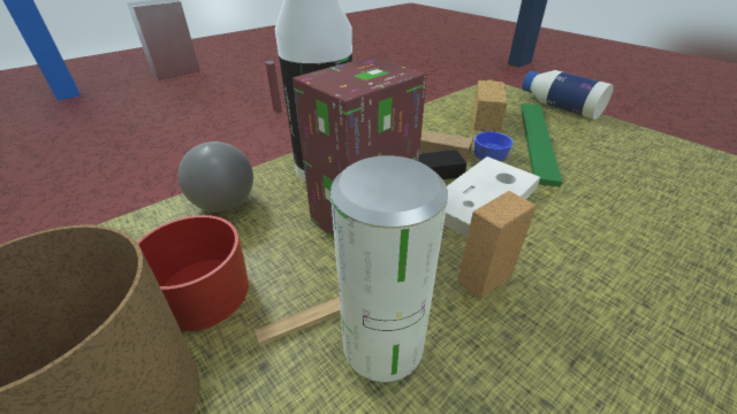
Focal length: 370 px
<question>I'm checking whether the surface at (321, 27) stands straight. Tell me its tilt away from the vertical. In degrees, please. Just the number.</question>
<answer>27</answer>
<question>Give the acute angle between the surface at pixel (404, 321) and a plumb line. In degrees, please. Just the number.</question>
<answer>0</answer>
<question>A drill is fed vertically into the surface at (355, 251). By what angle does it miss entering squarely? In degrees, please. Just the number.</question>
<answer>90</answer>
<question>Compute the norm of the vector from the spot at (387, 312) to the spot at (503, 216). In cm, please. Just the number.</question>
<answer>11.0</answer>
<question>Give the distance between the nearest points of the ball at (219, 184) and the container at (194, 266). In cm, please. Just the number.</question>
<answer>4.4</answer>
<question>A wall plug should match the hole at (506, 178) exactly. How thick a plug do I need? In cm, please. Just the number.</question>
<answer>2.0</answer>
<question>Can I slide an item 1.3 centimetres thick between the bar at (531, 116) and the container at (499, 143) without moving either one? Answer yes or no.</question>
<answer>yes</answer>
